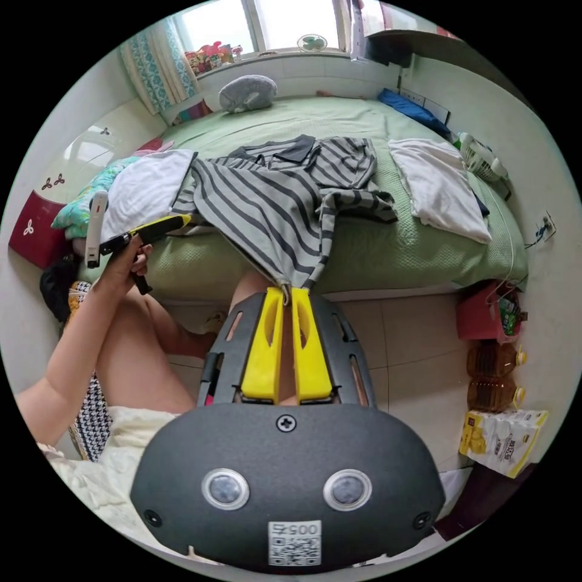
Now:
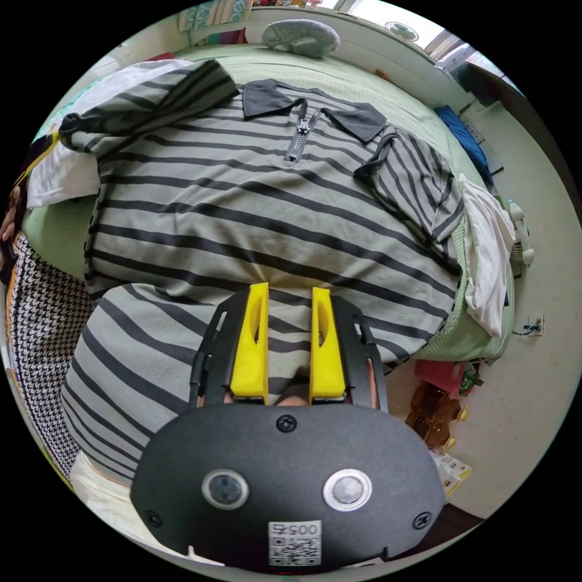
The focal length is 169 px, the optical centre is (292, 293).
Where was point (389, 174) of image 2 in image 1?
[318, 171]
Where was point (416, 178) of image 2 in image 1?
[338, 163]
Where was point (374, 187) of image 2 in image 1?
[306, 181]
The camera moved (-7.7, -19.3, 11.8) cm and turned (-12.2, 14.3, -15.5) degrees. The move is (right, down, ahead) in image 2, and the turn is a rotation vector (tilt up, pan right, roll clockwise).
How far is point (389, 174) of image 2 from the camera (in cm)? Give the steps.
Match in image 1: (318, 171)
Lens distortion: too large to triangulate
Depth by eye: about 20.1 cm
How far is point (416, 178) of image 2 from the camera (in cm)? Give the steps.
Match in image 1: (338, 163)
Lens distortion: too large to triangulate
Depth by eye: about 20.5 cm
